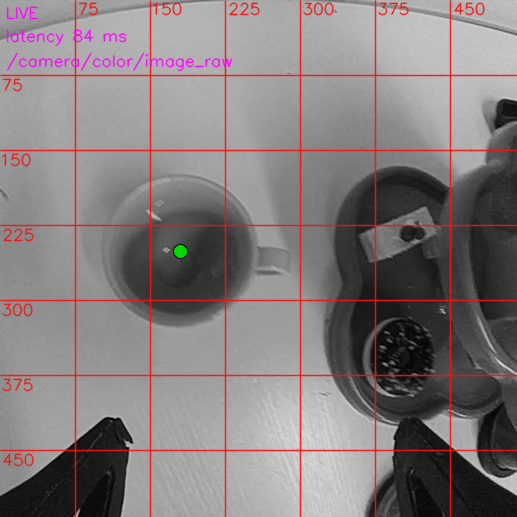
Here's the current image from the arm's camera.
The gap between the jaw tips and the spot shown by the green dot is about 19.2 centimeters.
